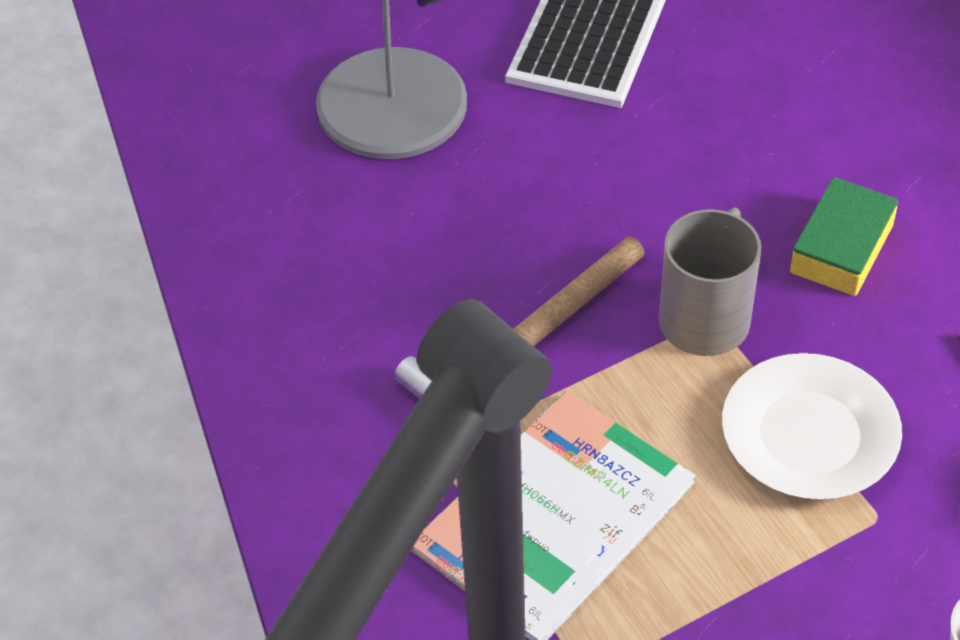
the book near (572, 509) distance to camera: 1.6 m.
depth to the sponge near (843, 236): 1.8 m.
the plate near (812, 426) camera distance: 1.7 m.
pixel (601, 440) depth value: 1.7 m.
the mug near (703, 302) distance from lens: 1.7 m.
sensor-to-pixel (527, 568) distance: 1.6 m.
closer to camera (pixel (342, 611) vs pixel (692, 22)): Pixel (342, 611).
